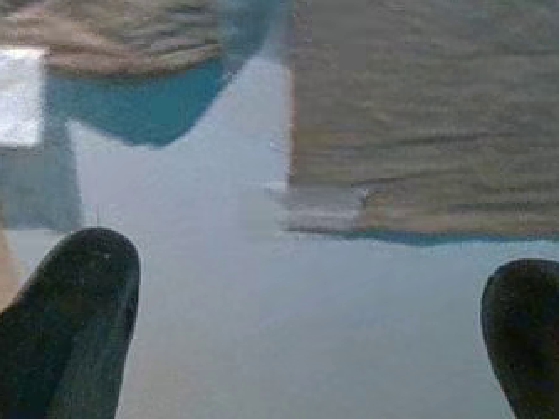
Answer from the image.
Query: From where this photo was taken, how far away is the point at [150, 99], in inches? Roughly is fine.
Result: 16 in
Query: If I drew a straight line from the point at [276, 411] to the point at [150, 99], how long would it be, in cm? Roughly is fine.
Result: 30 cm
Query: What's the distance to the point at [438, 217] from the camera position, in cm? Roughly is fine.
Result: 44 cm
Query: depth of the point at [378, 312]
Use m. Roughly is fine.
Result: 0.50 m
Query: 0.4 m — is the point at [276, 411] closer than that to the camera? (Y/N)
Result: N
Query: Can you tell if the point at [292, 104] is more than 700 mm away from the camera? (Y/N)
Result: N
